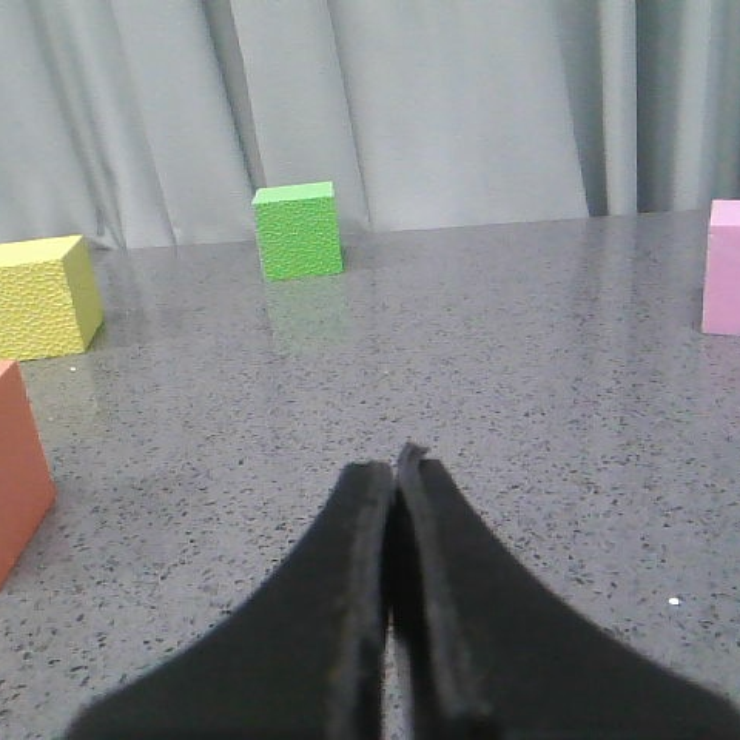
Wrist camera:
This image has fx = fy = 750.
Question: Exceeds 10 cm in width: the green cube at <295, 215>? Write 1 for yes and 0 for no.
Answer: 0

Question: The green cube at <295, 215> — depth in cm? Tell me briefly.
Answer: 55.6 cm, roughly.

Question: How much distance separates the camera from the yellow cube at <28, 293> in cm? Answer in a sentence.
Answer: It's roughly 44.8 cm from the lens.

